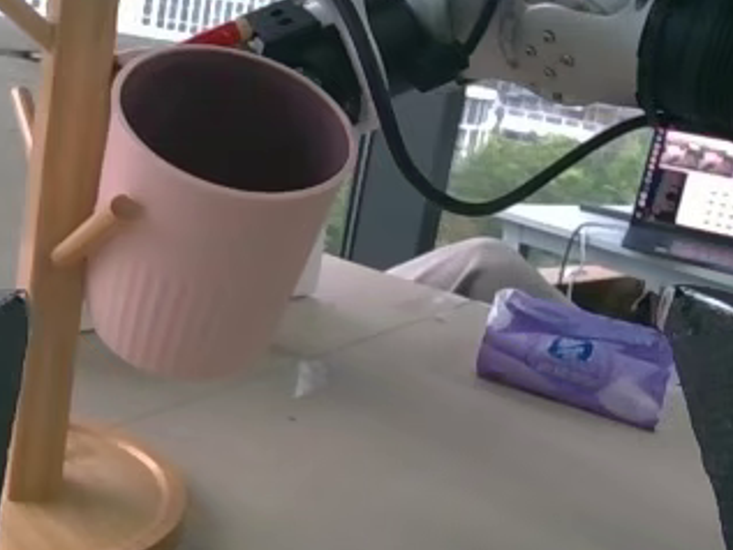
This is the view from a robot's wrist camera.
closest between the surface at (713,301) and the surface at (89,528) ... the surface at (713,301)
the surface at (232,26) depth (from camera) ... 15.4 inches
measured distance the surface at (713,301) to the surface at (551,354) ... 20.7 inches
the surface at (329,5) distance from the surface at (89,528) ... 9.4 inches
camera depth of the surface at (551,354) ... 23.8 inches
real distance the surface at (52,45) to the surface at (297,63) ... 4.7 inches
